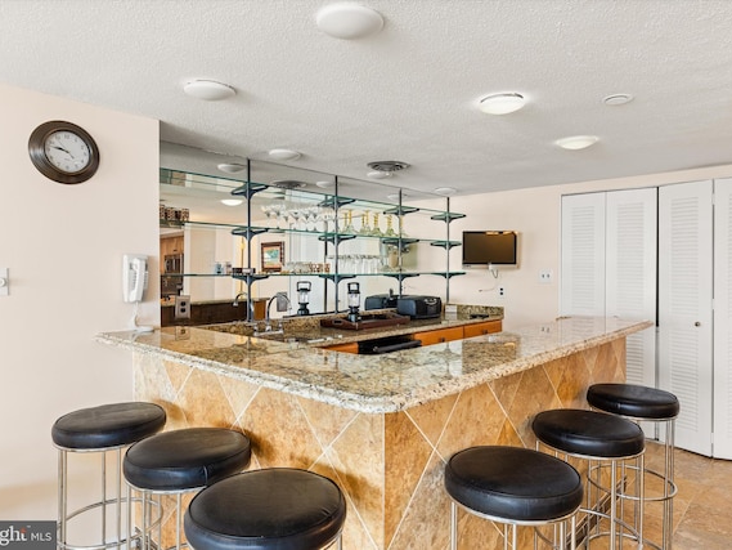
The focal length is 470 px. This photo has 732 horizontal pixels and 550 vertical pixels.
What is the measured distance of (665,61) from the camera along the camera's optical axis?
5.74ft

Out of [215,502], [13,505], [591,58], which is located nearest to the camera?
[215,502]

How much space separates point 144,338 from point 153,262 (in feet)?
1.74

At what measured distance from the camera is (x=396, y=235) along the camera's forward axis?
4462 millimetres

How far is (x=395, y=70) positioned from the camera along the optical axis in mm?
1881

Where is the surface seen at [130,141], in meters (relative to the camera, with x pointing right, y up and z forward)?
(-1.20, 0.68, 2.45)

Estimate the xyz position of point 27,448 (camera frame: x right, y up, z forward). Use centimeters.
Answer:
(-149, -77, 214)

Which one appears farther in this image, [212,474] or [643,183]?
[643,183]

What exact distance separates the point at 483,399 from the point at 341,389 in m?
0.72

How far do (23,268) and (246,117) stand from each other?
124 cm

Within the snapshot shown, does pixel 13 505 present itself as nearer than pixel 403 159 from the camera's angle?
Yes

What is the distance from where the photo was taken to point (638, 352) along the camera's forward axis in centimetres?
389

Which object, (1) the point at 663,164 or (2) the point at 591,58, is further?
(1) the point at 663,164

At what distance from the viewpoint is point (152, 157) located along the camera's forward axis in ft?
8.31

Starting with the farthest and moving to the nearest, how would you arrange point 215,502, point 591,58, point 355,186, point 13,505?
point 355,186
point 13,505
point 591,58
point 215,502

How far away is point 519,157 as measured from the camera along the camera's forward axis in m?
3.34

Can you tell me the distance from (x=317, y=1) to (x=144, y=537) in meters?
1.84

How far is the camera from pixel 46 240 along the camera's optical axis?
2.19 metres

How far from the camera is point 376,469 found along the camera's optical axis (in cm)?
134

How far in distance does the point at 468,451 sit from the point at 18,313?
6.51ft

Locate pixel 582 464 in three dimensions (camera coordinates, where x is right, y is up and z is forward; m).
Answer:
(1.14, -0.99, 2.46)

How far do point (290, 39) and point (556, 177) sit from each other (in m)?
3.08

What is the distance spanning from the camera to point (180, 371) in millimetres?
2117
